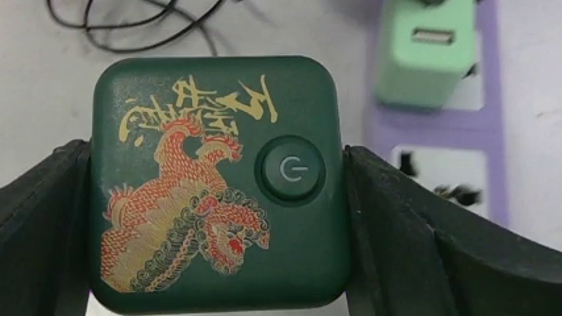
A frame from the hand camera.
Along the image's horizontal, which way should someone push the purple socket strip seen at 444,142 to move it toward the dark green cube adapter seen at 219,221, right or left? Answer in JSON. Answer: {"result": "left"}
Suppose the picture is reflected across a vertical line. Would the dark green cube adapter seen at 219,221 then sit to the right or left of the purple socket strip seen at 444,142? Answer in JSON. Answer: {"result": "right"}
Moving straight at a fixed speed, which of the purple socket strip seen at 444,142 or the dark green cube adapter seen at 219,221 would take the camera fewer seconds to touch? Answer in JSON. Answer: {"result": "the dark green cube adapter"}
